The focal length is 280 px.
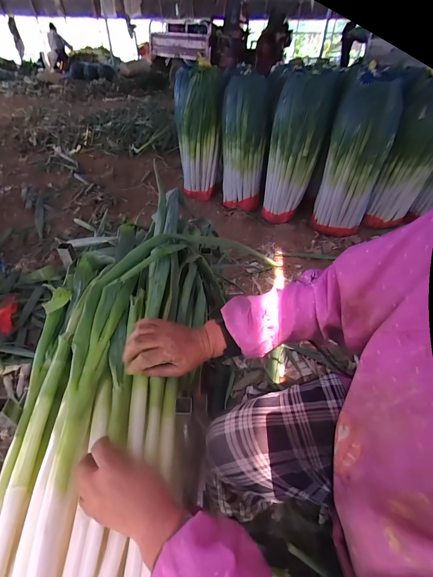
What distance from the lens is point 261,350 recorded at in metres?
0.42

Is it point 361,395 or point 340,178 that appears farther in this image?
point 340,178

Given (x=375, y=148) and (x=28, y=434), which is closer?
(x=28, y=434)

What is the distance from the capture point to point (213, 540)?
0.885 ft

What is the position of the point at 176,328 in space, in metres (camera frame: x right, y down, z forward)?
(-0.063, 0.063, 0.438)

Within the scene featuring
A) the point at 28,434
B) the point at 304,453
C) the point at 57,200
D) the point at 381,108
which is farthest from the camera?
the point at 57,200

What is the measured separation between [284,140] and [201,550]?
63.58 inches

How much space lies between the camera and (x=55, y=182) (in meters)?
2.02

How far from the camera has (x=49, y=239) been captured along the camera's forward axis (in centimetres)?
145.1

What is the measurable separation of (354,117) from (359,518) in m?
1.44

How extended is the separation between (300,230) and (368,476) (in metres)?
1.50

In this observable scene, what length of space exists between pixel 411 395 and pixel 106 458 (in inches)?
13.44

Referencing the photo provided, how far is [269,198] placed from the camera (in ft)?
5.53

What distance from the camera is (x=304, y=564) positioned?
586mm

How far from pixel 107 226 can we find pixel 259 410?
1.46 metres

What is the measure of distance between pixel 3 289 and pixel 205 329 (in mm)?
1097

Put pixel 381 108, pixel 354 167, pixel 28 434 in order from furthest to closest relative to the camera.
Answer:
pixel 354 167, pixel 381 108, pixel 28 434

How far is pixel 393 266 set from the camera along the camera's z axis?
12.18 inches

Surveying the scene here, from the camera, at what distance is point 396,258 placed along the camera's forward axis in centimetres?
30.5

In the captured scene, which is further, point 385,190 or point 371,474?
point 385,190

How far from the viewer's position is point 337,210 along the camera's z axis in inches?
60.09

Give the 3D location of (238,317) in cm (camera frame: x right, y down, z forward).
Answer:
(3.4, 4.6, 43.2)

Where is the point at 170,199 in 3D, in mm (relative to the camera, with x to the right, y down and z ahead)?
(-108, -209, 650)
